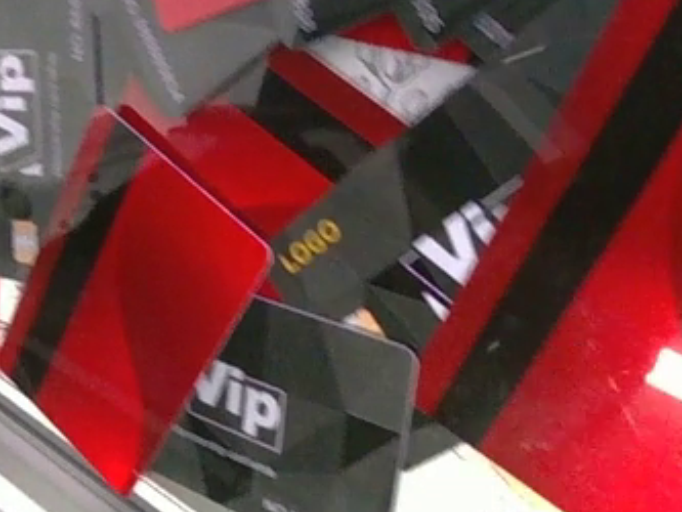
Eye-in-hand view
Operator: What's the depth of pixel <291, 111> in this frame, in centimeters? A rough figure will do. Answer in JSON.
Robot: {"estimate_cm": 17}
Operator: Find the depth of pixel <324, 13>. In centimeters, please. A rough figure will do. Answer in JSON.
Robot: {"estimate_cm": 16}
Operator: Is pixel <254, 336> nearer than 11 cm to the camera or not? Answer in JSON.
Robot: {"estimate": false}
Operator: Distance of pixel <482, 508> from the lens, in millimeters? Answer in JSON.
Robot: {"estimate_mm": 173}
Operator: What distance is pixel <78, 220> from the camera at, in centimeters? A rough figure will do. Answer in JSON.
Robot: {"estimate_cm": 21}
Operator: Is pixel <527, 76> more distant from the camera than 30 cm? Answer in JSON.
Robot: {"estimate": false}
